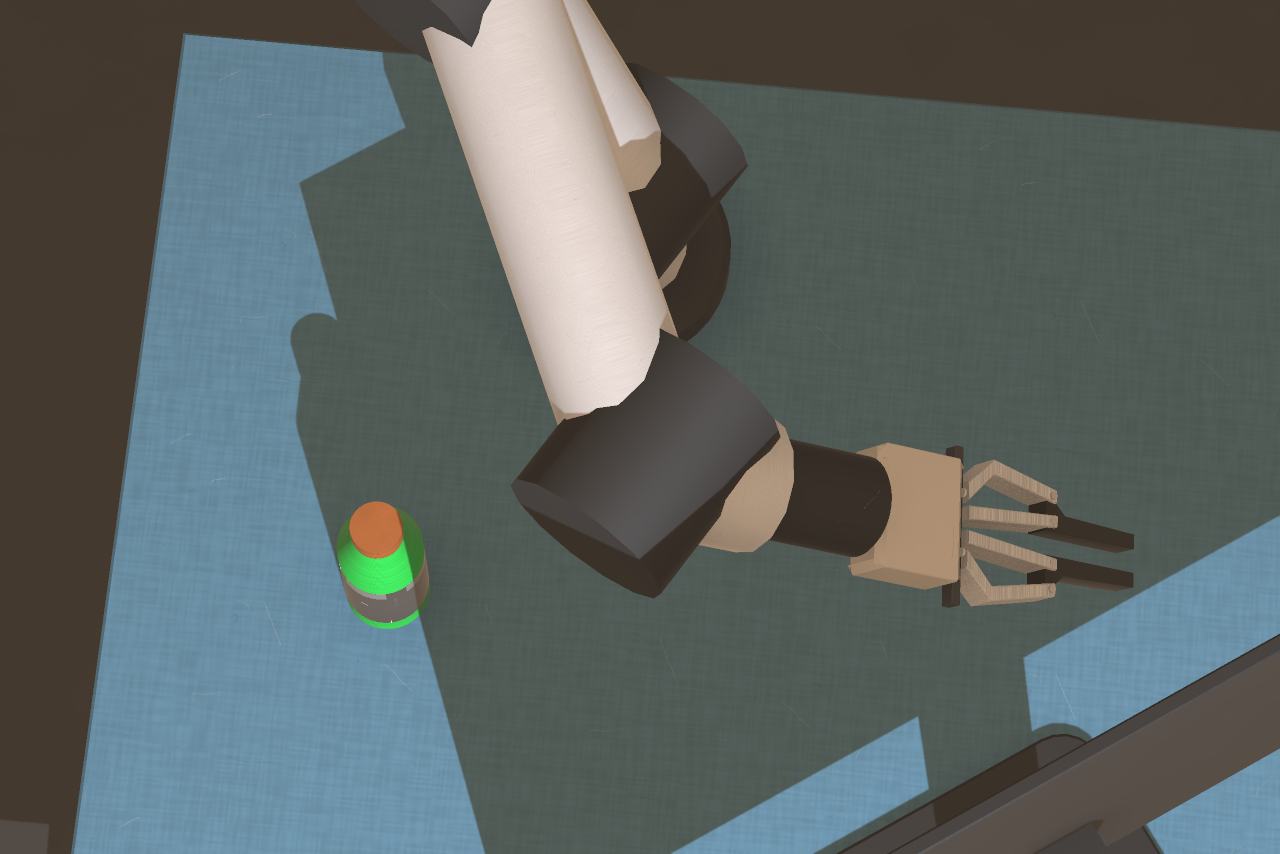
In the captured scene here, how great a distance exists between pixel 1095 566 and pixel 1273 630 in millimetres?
161

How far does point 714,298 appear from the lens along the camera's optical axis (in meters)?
2.437

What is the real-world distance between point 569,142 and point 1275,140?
569 mm

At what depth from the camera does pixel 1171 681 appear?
2402 mm

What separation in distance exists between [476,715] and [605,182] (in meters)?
0.400

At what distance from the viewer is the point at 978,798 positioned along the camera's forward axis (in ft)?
7.773

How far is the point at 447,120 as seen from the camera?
2.504 m

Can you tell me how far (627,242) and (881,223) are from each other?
38.3cm

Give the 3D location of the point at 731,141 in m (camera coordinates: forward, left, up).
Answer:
(2.332, -0.053, 0.164)

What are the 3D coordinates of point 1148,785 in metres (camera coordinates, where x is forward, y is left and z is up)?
(2.088, -0.262, -0.185)

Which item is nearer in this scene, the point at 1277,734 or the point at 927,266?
the point at 1277,734

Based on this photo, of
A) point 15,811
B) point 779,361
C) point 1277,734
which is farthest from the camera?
point 15,811

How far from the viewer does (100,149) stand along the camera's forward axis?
3.270 m

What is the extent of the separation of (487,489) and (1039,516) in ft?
1.144

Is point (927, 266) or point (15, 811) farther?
point (15, 811)

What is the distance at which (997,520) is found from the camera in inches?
89.41

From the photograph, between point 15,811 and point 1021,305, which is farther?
point 15,811

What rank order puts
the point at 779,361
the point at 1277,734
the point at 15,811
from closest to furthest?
the point at 1277,734 < the point at 779,361 < the point at 15,811

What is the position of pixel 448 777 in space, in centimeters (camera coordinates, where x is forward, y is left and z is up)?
(238.1, 11.2, -20.6)

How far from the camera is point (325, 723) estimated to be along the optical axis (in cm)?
239.0

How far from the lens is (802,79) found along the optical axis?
129.65 inches

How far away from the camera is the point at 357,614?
240.2cm
